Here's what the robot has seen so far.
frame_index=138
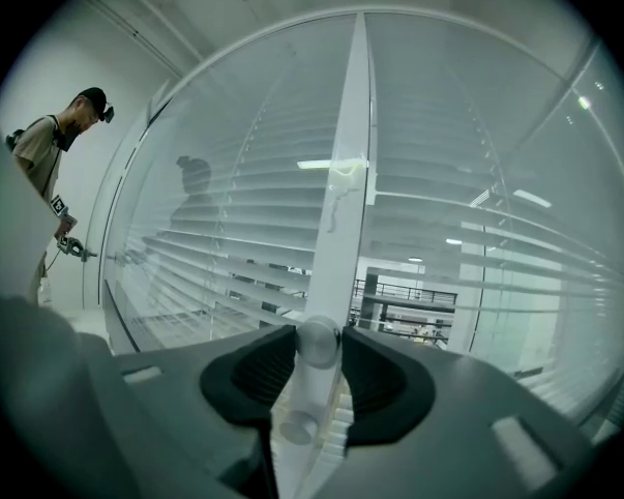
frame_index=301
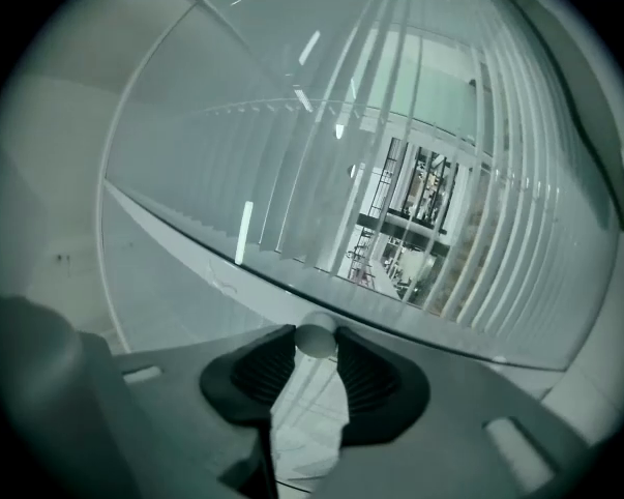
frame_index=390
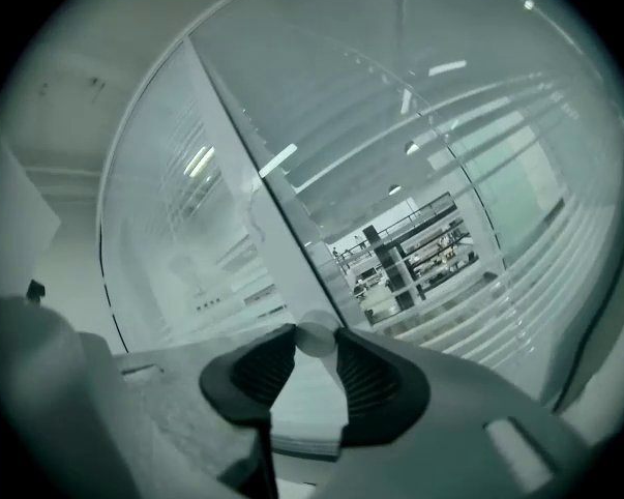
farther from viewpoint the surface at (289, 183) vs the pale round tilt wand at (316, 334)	surface at (289, 183)
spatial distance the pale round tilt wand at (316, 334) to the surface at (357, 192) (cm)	11.8
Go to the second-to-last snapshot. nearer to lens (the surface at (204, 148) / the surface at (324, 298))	surface at (324, 298)
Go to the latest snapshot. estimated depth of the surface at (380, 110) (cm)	10.7
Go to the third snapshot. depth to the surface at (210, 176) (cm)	17.4
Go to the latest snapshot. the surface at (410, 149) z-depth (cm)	10.7
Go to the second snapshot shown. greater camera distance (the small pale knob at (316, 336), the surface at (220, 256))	surface at (220, 256)
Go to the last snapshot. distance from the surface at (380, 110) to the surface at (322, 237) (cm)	13.2
